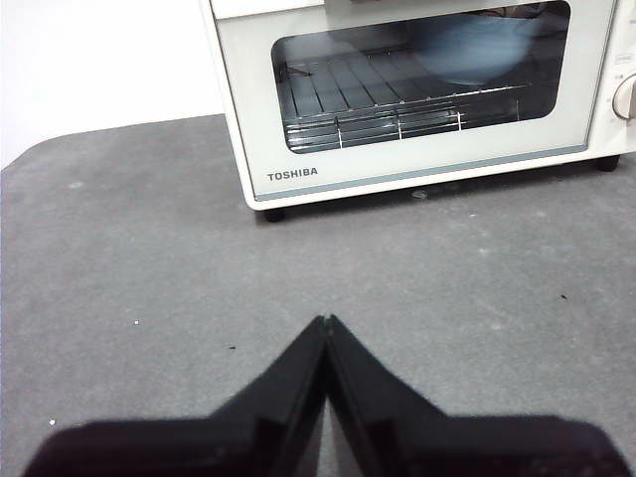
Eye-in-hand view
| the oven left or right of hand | right |
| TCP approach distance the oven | 27 cm |
